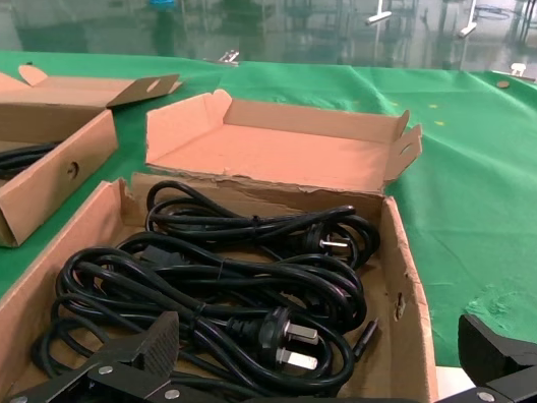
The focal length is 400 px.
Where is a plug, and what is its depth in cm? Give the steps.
Position in the image: (269, 334)
Edges: (229, 333), (319, 340)
Apparent size = √((319 - 229)² + (340 - 333)²) = 90 px
Actual size ≈ 5.5 cm
Depth = focal length · actual size / apparent size = 400 · 5.5 / 90 = 24.4 cm
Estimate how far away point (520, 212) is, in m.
0.37
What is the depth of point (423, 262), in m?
0.32
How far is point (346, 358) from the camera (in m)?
0.23
